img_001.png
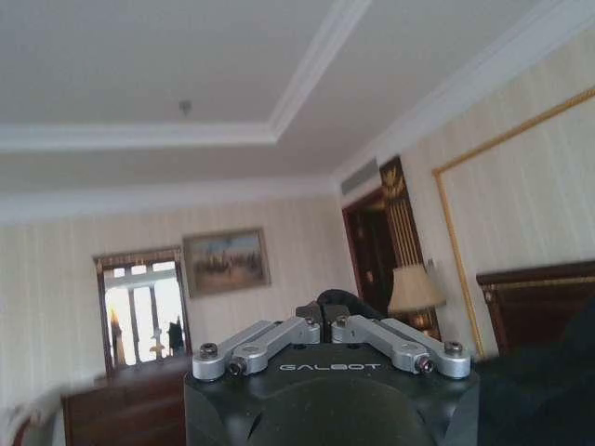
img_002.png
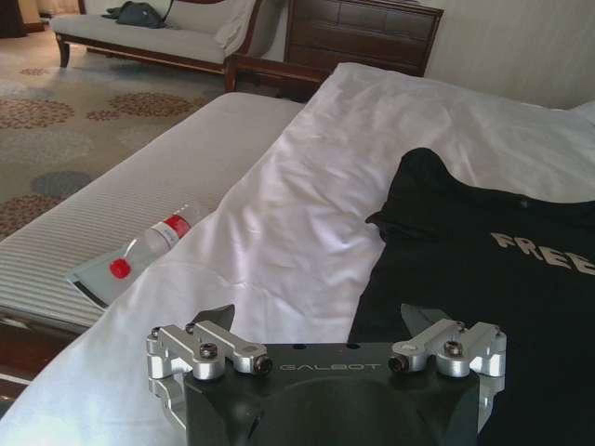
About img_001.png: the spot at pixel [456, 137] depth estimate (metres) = 2.46
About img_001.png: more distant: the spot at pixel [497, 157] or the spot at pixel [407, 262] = spot at pixel [407, 262]
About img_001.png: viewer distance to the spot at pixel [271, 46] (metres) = 1.94
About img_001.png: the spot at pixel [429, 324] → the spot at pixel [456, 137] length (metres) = 1.32
